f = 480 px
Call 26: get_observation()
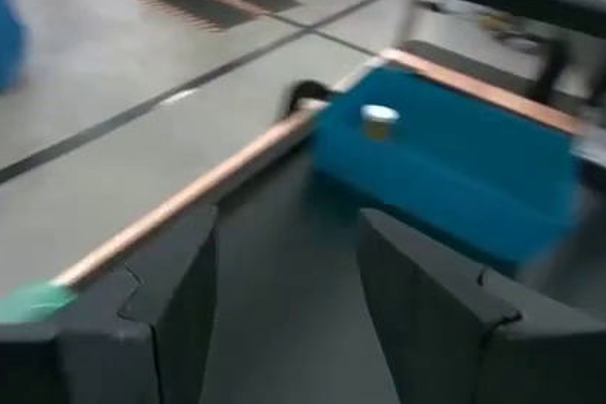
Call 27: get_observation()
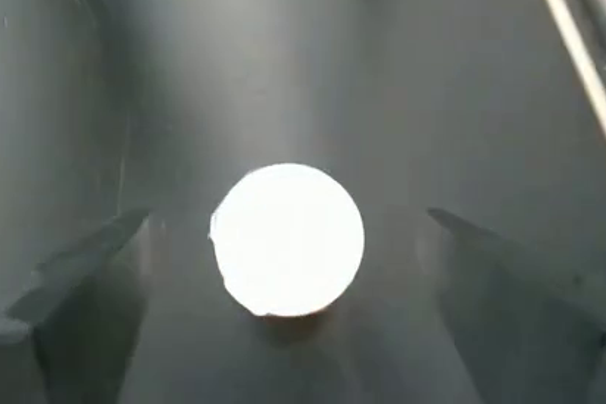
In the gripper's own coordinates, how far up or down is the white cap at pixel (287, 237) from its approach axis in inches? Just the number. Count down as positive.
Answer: 0.9
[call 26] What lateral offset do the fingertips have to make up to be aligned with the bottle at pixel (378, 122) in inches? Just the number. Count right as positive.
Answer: 5.4
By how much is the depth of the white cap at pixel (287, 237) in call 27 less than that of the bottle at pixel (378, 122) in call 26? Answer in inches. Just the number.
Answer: 15.3
